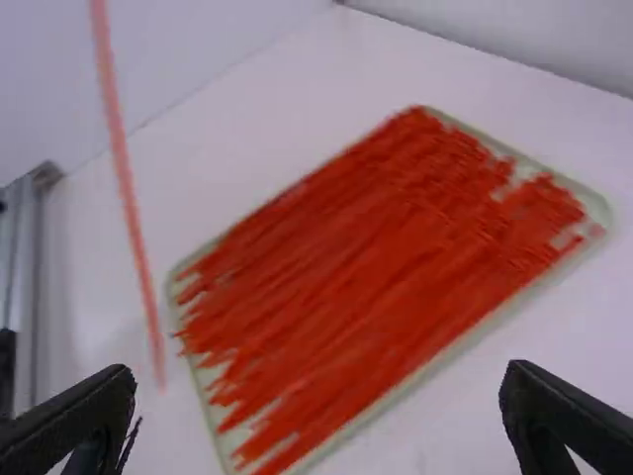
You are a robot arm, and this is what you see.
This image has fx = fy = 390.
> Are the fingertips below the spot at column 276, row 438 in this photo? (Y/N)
N.
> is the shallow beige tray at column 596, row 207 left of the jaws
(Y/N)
N
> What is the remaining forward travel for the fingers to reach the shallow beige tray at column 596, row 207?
Around 0.228 meters to go.
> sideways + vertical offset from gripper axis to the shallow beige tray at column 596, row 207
It's 0.229 meters to the right and 0.040 meters down in the gripper's frame.
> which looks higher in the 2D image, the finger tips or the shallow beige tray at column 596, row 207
The shallow beige tray at column 596, row 207 is higher in the 2D image.
